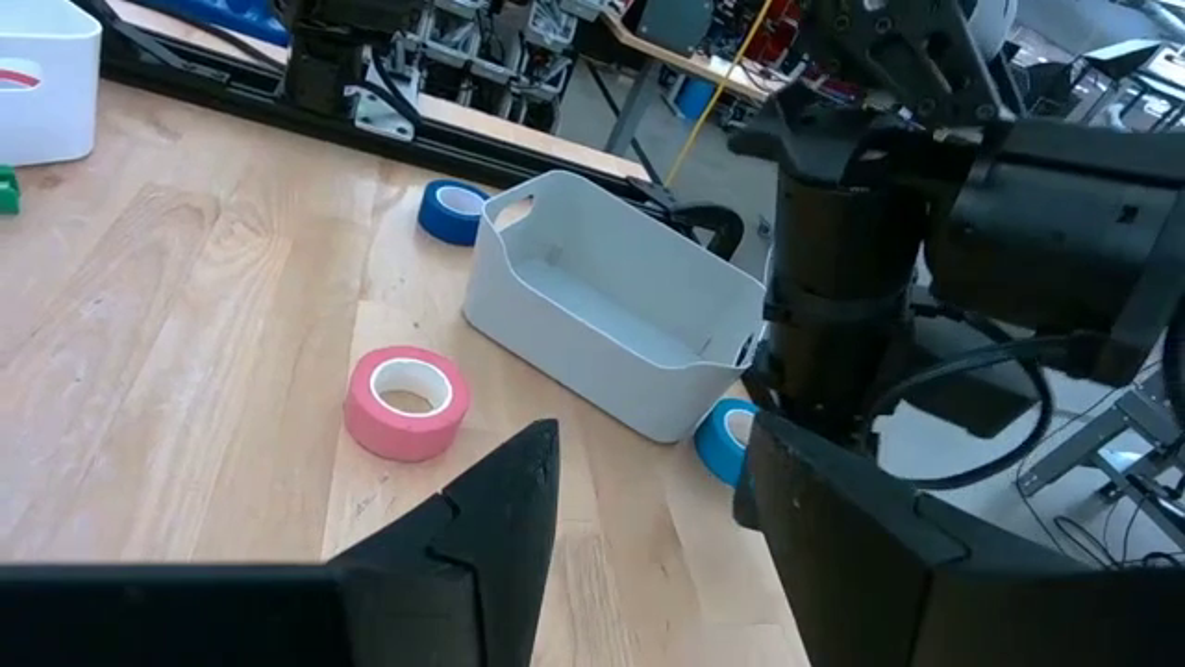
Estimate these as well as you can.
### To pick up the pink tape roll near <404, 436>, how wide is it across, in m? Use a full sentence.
A grasp on the pink tape roll near <404, 436> requires a jaw opening of about 0.059 meters.

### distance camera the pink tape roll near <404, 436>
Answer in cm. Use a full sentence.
The estimated depth of the pink tape roll near <404, 436> from the camera is 29.8 centimeters.

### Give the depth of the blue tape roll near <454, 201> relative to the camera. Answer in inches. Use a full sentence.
From where the picture was taken, the blue tape roll near <454, 201> is about 18.9 inches away.

